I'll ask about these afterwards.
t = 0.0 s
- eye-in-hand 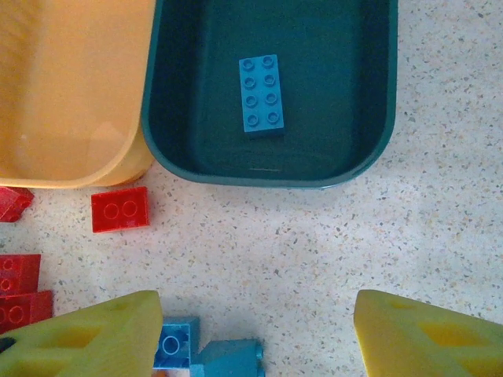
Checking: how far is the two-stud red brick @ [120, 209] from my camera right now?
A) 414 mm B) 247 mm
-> B) 247 mm
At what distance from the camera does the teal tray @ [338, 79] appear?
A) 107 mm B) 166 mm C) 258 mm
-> C) 258 mm
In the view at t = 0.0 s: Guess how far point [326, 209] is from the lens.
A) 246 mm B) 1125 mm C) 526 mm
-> A) 246 mm
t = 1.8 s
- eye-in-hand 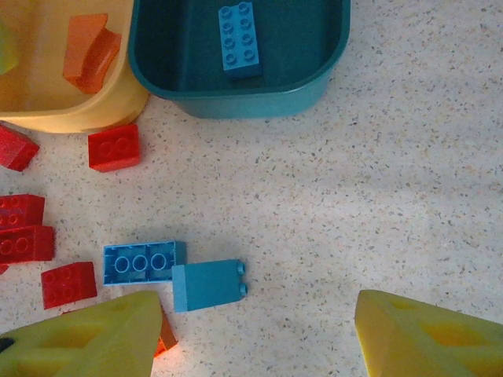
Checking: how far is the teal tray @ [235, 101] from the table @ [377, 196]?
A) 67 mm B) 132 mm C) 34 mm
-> B) 132 mm
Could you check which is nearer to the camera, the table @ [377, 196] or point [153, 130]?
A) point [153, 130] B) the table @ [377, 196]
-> B) the table @ [377, 196]
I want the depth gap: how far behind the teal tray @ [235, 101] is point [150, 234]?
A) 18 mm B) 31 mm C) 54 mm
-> C) 54 mm
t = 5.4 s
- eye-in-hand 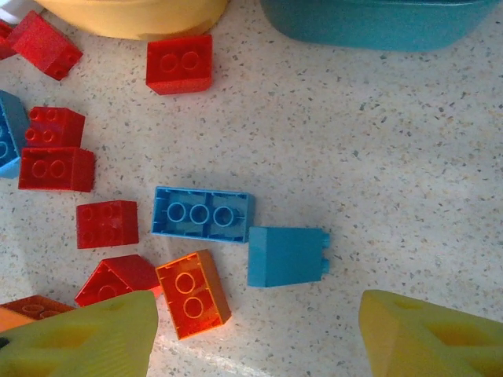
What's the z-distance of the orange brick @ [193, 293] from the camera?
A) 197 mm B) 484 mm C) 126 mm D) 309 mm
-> A) 197 mm
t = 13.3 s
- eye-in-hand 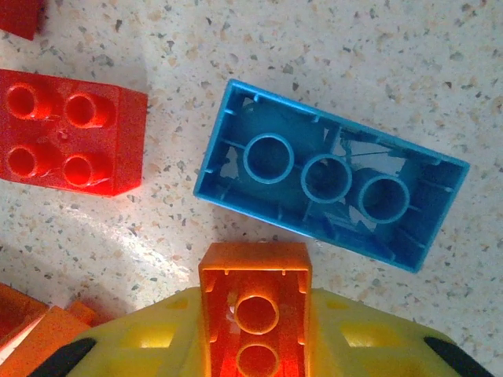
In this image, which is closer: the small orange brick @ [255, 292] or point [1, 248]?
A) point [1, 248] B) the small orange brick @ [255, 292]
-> B) the small orange brick @ [255, 292]
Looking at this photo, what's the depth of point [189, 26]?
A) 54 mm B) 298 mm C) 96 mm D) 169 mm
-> C) 96 mm
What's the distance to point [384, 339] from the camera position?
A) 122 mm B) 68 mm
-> B) 68 mm
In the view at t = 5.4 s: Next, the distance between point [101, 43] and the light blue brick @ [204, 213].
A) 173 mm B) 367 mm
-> A) 173 mm
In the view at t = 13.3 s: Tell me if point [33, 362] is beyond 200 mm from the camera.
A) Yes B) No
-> B) No
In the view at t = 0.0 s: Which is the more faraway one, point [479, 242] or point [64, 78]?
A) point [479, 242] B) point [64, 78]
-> B) point [64, 78]
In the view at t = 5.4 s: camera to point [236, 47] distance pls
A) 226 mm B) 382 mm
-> A) 226 mm
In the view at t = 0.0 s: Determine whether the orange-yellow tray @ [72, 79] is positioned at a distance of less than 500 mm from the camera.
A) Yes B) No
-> A) Yes
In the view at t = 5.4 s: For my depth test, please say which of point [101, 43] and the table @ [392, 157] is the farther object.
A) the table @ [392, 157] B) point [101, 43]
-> B) point [101, 43]
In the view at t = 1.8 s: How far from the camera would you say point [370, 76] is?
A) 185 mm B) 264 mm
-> B) 264 mm
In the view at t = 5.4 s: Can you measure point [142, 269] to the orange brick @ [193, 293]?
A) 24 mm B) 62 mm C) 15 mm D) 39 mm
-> D) 39 mm
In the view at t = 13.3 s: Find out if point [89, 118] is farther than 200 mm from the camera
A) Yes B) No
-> B) No
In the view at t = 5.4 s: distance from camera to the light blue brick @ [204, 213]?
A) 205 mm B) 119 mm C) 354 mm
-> A) 205 mm
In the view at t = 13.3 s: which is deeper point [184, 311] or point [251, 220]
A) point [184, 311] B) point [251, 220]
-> B) point [251, 220]
